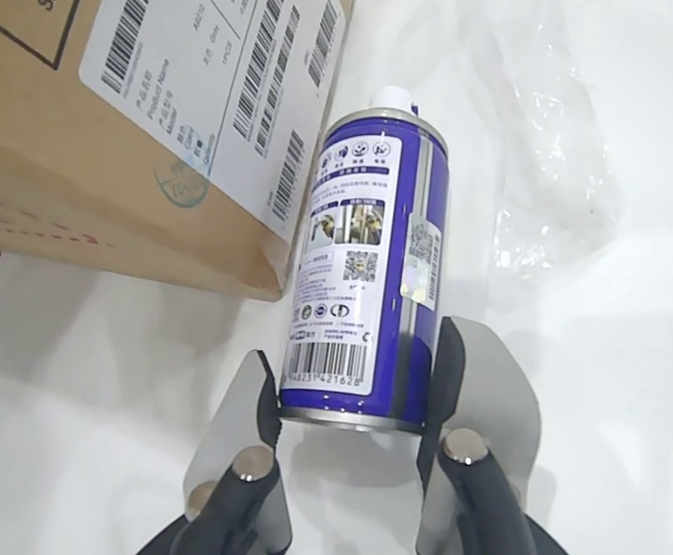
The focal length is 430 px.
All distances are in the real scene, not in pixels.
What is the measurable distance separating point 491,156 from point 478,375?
10.6 cm

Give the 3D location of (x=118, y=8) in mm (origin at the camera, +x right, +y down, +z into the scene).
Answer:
(-45, -55, 96)

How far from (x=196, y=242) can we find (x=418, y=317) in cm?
6.8

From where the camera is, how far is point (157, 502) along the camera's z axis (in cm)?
18.6

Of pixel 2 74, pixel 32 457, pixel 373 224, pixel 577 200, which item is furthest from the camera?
pixel 32 457

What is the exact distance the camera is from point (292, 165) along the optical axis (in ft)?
0.556

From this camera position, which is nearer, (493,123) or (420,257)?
(420,257)

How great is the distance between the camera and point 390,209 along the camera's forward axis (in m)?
0.107

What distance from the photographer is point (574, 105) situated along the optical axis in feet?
0.518

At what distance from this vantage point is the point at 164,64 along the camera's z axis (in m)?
0.109

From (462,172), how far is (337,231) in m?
0.082

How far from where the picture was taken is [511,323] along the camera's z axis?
14.8 centimetres

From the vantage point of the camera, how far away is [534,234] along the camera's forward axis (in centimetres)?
15.2

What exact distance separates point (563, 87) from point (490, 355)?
124mm

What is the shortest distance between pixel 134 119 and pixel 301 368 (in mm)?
68

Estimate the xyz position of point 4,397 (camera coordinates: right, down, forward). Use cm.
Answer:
(-18.3, 6.7, 23.8)

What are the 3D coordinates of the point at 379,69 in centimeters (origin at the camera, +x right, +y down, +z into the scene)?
(1.8, -8.7, 19.3)

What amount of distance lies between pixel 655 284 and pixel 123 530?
0.787ft

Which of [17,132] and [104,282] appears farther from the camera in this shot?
[104,282]

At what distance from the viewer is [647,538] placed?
11.5 centimetres

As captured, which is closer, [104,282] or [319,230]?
[319,230]

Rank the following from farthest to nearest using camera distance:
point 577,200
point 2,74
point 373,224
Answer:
point 577,200, point 373,224, point 2,74

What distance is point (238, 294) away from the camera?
0.602 feet
